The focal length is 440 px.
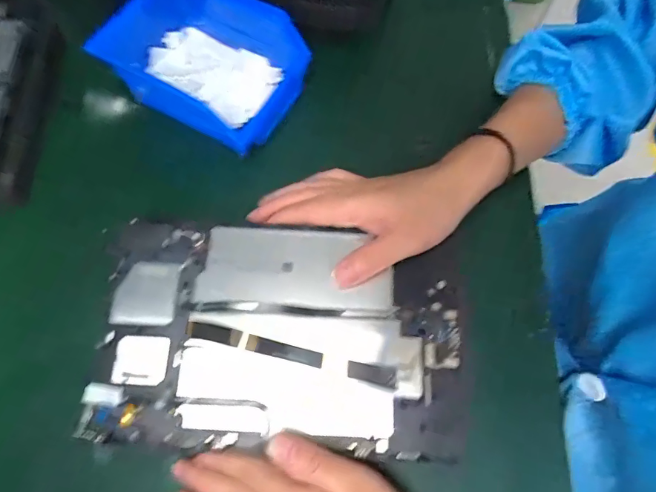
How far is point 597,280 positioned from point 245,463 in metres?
0.27

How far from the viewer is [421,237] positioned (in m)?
0.28

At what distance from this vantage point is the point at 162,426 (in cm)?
27.9

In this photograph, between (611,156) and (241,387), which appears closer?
(241,387)

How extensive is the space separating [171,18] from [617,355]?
0.46 meters

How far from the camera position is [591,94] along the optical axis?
11.96 inches

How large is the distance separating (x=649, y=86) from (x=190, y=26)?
37.9 centimetres

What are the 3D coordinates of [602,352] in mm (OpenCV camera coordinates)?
(186, 73, 300)

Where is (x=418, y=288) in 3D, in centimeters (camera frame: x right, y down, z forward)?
(6.2, 2.9, 30.1)

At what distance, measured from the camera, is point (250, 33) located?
0.37 m

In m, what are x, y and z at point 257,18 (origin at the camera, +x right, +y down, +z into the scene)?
(-0.058, -0.187, 0.354)

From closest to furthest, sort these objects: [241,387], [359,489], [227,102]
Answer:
1. [359,489]
2. [241,387]
3. [227,102]

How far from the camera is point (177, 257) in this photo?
0.31m

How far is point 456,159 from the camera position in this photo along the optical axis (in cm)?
29.9

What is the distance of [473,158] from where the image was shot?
0.973 ft

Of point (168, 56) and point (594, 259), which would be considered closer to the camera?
point (594, 259)

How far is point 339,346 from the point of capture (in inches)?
11.57

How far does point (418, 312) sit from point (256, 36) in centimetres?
26.4

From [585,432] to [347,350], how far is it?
0.607 ft

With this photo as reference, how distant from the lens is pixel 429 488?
295 millimetres

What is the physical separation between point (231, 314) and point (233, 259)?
0.04 meters

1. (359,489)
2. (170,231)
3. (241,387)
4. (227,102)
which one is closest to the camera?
(359,489)
